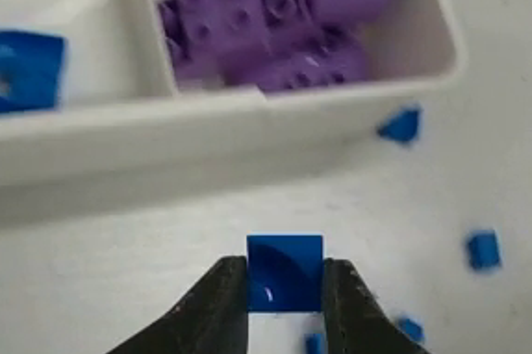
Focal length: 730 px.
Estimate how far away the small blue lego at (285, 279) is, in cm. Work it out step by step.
Actual size ≈ 1.5 cm
Opposite edges: (285, 236), (285, 312)
Size in the image = 312 - 236 = 76 px
Distance = focal length · actual size / size in the image = 730 · 1.5 / 76 = 14.4 cm
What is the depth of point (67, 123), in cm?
20.9
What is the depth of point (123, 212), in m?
0.27
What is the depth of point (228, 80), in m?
0.29
